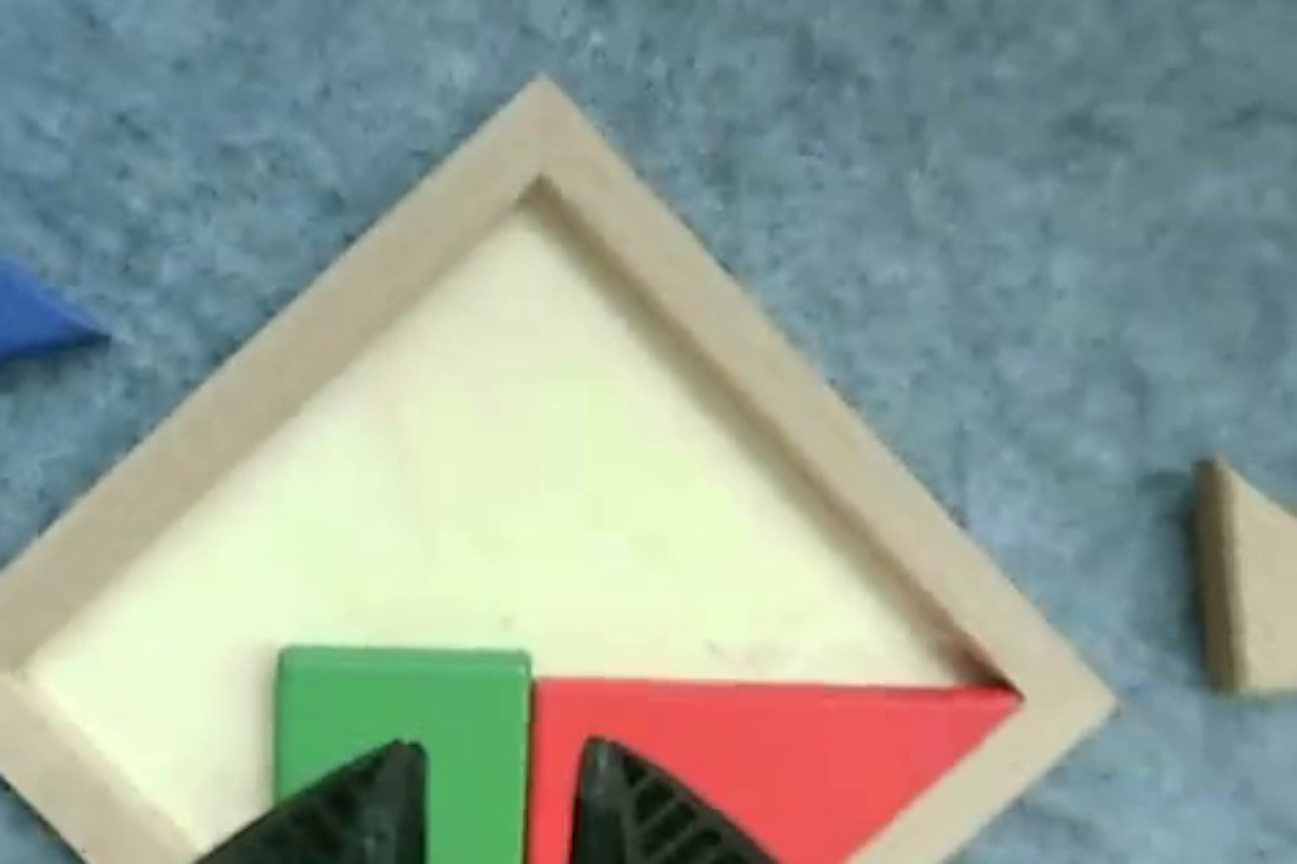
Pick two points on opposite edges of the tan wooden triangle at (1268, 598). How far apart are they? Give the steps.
Actual span ≈ 2.7 cm
Opposite edges: (1268, 497), (1268, 693)
Span in the image = 693 - 497 = 196 px
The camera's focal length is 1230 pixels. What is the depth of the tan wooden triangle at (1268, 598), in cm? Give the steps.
Depth = focal length * actual span / span in the image = 1230 * 2.7 / 196 = 16.9 cm
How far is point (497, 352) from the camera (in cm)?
17.7
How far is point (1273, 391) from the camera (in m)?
0.180
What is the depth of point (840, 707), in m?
0.172
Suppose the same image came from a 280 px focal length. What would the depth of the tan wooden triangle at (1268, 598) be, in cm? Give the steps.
Depth = focal length * actual span / span in the image = 280 * 2.7 / 196 = 3.9 cm
